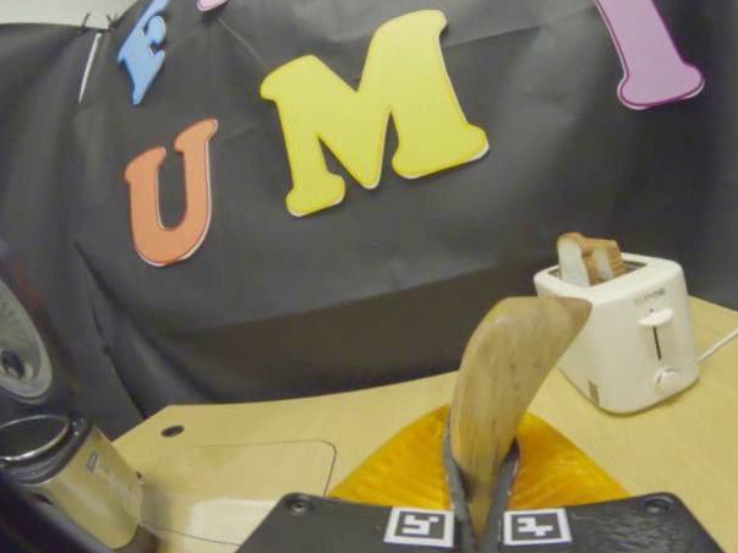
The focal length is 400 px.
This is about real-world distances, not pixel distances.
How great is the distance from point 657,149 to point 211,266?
0.80m

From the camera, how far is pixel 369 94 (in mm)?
583

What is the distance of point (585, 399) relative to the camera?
15.62 inches

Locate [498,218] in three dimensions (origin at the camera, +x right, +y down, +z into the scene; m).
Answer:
(0.182, -0.094, 0.541)

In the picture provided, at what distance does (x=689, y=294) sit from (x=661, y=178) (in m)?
0.23

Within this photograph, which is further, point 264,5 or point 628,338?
point 264,5

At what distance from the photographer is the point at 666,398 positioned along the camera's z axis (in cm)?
31.6

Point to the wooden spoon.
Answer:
(503, 381)

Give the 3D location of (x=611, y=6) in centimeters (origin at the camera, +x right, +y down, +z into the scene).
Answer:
(33.0, -46.7, 39.0)

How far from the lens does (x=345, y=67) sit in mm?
595

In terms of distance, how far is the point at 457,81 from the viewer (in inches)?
20.58

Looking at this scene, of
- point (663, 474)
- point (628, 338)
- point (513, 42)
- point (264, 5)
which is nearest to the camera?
point (663, 474)

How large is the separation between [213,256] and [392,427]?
1.592 feet

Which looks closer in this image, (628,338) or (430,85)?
(628,338)

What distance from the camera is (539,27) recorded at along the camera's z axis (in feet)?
1.48

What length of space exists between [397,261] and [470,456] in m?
0.52

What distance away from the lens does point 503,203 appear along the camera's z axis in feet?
1.75

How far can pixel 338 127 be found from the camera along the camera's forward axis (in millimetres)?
612
